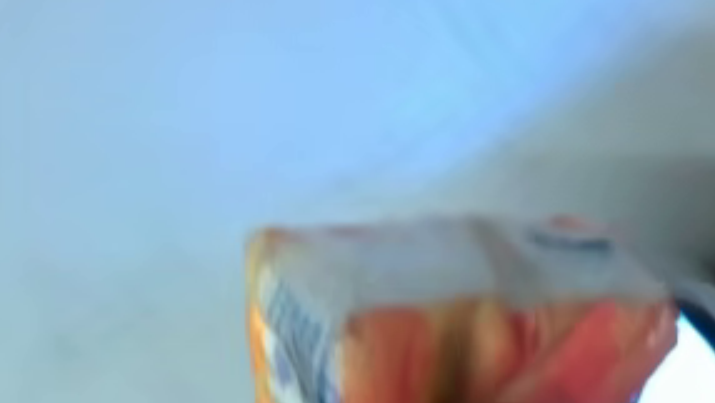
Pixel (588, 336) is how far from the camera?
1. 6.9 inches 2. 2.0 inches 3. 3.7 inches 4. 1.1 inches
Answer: 3
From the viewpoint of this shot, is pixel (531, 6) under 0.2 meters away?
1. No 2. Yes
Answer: 1
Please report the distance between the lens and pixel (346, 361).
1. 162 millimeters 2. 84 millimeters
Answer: 2
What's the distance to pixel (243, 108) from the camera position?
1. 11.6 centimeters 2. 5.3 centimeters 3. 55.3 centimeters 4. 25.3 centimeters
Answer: 4
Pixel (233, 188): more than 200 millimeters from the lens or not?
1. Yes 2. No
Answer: 1
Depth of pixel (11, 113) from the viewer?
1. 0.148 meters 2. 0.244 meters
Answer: 2
